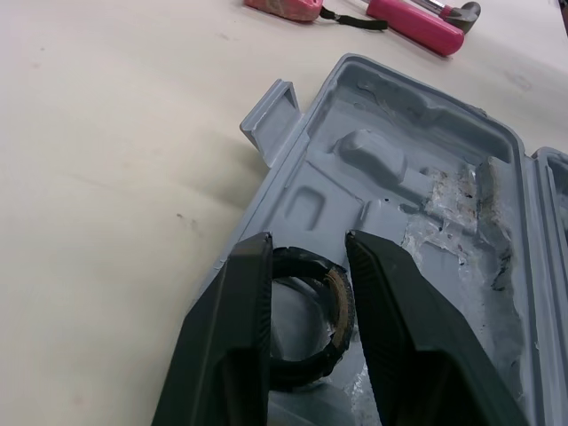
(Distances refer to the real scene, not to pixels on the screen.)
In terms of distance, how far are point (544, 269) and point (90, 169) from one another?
20.8cm

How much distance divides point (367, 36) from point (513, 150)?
15.0 cm

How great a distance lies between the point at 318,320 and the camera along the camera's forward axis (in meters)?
0.121

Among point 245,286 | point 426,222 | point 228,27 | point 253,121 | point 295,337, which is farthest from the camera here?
point 228,27

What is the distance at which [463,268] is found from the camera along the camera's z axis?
0.156 metres

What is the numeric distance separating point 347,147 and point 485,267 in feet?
0.282

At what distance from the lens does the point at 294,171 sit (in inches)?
6.15

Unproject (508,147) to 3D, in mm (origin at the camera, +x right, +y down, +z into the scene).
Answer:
(136, -41, 203)

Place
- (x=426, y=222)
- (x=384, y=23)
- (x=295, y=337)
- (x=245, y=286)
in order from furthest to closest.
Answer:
(x=384, y=23) > (x=426, y=222) > (x=295, y=337) > (x=245, y=286)

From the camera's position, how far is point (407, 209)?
0.167 meters

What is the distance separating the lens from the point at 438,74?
269 millimetres

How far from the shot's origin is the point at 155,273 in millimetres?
128

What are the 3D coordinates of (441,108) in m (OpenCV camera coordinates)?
(0.098, -0.065, 0.208)

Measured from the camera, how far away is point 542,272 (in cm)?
15.3

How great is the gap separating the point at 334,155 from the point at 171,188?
80 mm

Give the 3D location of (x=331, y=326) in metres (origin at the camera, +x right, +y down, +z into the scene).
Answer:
(0.017, 0.038, 0.118)

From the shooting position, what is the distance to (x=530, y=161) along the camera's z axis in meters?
0.199

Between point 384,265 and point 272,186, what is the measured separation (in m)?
0.080

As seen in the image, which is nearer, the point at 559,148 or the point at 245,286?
the point at 245,286

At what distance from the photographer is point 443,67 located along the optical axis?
27.9 centimetres

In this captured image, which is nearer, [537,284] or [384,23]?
[537,284]

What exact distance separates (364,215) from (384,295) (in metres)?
0.090
